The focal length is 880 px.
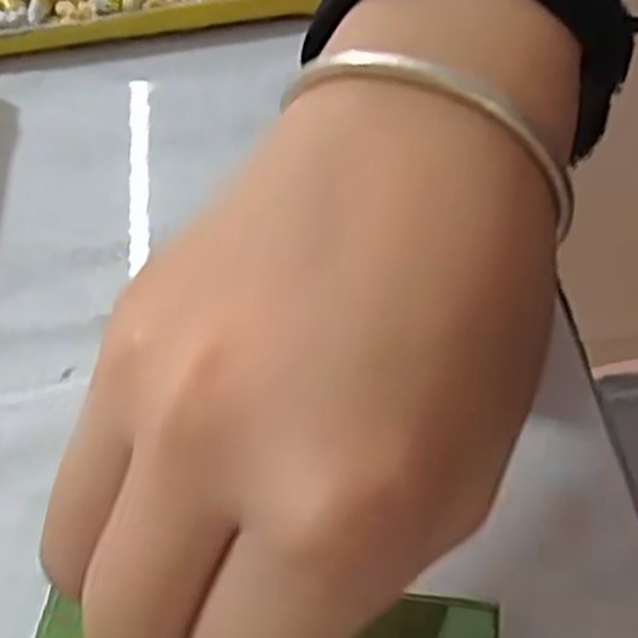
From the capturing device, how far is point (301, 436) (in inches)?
4.56

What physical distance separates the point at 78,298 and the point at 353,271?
0.467 feet

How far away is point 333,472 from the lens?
114mm

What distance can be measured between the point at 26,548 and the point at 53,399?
41 mm

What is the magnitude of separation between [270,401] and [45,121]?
21.4 centimetres

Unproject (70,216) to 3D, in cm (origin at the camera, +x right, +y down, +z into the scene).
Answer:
(-8.0, -3.3, 27.1)

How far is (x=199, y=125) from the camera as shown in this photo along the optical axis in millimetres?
295

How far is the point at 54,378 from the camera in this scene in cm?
24.0

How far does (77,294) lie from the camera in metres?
0.256

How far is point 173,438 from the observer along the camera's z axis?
0.120 meters

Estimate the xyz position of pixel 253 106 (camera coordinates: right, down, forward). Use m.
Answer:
(-0.023, -0.074, 0.301)

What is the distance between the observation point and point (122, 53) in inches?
12.27

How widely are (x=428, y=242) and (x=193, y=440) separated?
0.051 m

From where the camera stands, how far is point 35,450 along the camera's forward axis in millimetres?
226

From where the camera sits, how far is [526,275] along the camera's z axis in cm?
14.9

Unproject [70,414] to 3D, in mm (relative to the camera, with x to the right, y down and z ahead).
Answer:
(-68, 26, 233)
